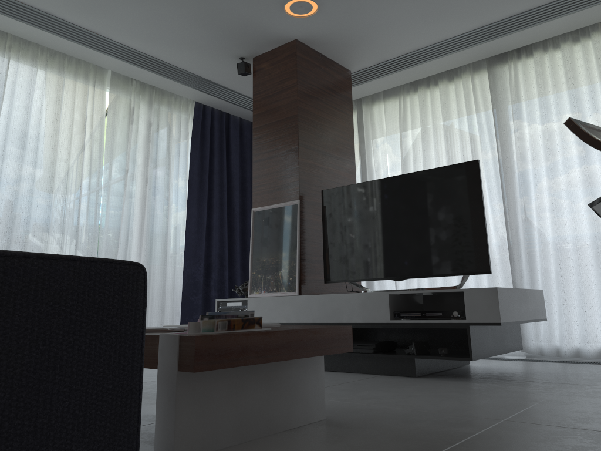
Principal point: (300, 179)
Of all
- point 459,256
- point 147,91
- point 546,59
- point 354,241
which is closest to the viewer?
point 459,256

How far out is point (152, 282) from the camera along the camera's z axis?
4.78 meters

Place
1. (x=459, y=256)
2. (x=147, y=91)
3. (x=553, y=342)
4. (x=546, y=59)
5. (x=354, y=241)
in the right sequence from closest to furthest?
(x=459, y=256)
(x=354, y=241)
(x=553, y=342)
(x=546, y=59)
(x=147, y=91)

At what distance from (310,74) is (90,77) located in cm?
196

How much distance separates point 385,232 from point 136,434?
2.82 meters

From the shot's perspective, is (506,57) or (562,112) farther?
(506,57)

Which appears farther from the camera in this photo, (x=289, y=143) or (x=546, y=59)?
(x=546, y=59)

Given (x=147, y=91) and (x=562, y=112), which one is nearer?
(x=562, y=112)

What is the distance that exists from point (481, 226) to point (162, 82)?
328cm

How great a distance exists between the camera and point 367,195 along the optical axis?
146 inches

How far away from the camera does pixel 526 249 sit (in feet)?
13.7

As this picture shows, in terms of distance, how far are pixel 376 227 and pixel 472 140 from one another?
1.61 metres

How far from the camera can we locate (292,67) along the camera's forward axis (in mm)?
4205

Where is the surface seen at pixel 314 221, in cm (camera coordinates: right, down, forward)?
(11, 32, 400)

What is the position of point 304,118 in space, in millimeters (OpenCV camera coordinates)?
(30, -480, 4128)

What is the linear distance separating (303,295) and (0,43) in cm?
306

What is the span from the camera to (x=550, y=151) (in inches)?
165

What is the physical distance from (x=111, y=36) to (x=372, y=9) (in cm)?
207

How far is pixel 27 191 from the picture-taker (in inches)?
159

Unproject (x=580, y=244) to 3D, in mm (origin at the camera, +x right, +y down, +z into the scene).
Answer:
(2140, 500, 3967)

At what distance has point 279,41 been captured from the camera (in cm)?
427

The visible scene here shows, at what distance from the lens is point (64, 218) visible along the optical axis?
419cm

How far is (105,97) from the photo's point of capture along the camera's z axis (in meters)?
4.71
